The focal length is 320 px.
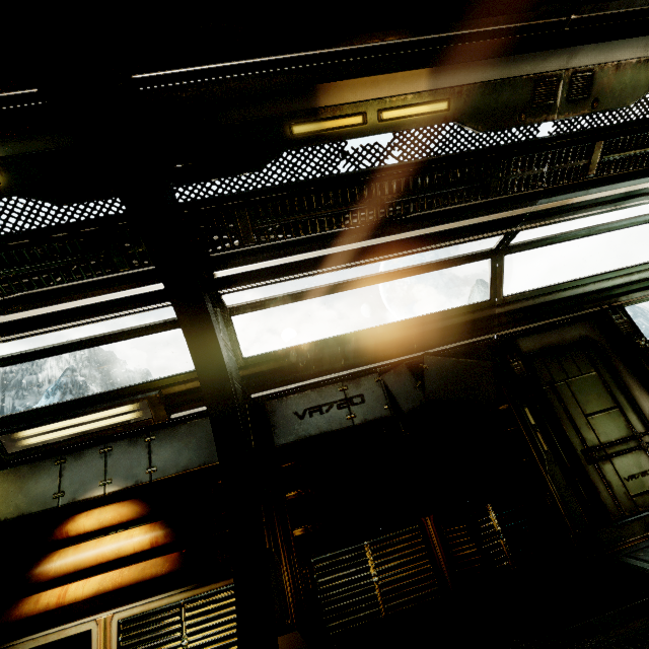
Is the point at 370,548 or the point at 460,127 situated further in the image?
the point at 370,548

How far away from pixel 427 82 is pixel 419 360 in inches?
127

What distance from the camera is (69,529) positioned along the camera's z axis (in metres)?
3.76

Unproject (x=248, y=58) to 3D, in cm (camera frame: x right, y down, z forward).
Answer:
(-56, -197, 240)

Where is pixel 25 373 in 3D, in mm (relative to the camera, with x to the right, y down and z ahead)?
(-37963, 6252, 41250)

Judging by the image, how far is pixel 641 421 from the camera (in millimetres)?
4289

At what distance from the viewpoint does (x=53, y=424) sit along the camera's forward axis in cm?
386

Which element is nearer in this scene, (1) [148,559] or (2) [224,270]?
(2) [224,270]

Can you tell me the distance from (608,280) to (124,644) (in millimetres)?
7465

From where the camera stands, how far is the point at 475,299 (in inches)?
3137

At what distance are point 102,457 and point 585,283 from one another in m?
6.90

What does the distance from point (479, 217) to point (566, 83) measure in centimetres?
127

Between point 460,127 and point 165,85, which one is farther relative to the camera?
point 460,127

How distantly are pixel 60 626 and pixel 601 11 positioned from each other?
7.87m

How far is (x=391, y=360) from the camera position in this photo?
4.50 metres

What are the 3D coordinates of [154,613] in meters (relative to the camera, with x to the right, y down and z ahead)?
(-1.85, 3.13, 3.53)

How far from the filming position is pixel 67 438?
154 inches

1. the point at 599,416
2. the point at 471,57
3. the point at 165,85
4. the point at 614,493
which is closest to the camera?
the point at 165,85

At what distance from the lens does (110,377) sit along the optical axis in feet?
157

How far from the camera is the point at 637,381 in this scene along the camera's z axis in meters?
4.48

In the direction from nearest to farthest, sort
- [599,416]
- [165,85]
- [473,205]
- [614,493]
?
[165,85] < [473,205] < [614,493] < [599,416]

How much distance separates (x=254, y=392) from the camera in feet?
14.0

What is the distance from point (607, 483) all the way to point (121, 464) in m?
5.97
